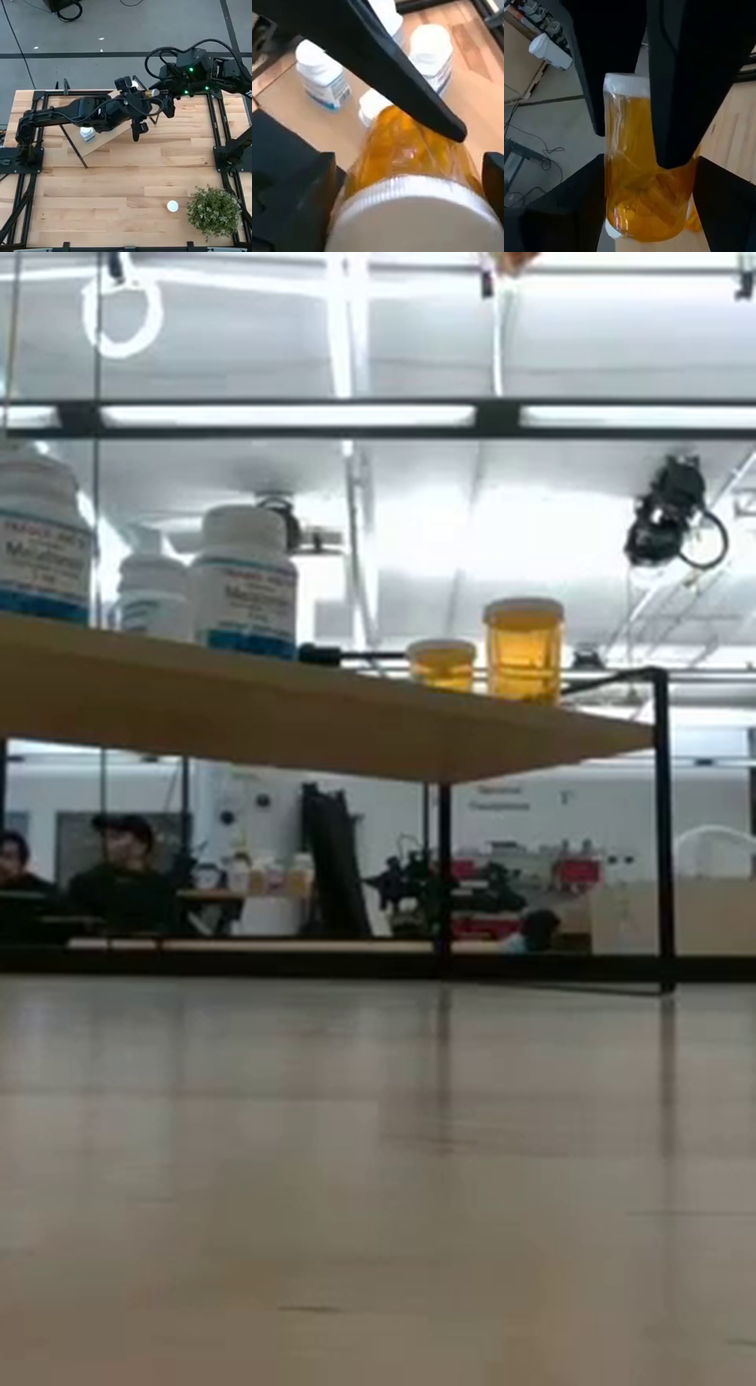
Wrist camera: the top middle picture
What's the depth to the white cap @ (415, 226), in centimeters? 8.0 cm.
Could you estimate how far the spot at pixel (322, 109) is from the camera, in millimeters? 433 mm.
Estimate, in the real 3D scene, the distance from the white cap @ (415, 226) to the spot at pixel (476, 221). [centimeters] 1.3 cm.
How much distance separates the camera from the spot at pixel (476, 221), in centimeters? 7.9 cm.
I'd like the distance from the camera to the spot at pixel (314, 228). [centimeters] 8.4 cm.
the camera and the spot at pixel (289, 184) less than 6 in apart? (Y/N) Y.
